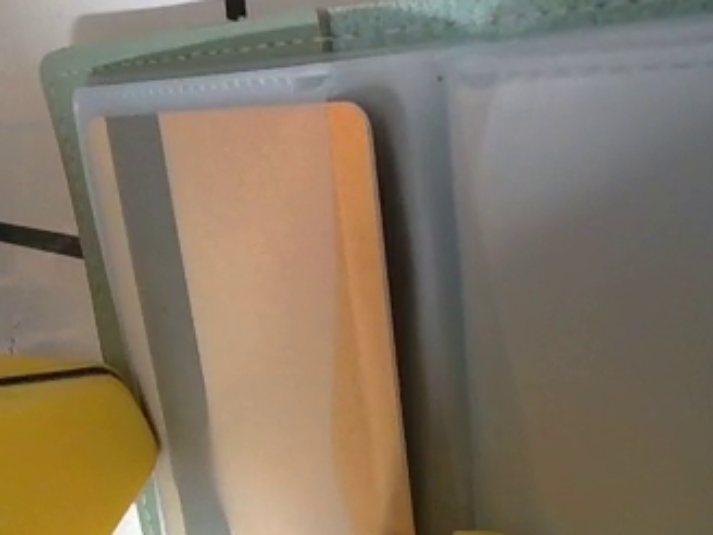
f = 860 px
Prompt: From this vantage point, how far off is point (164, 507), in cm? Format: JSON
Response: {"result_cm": 12.9}

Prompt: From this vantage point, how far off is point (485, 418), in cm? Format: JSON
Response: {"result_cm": 8.0}

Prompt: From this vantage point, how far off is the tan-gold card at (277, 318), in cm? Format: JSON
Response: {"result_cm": 9.5}

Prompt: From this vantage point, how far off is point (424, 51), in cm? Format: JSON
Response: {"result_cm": 7.6}

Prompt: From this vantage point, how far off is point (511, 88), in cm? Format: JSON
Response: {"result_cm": 6.9}

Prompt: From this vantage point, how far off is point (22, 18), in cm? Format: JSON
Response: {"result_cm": 14.1}

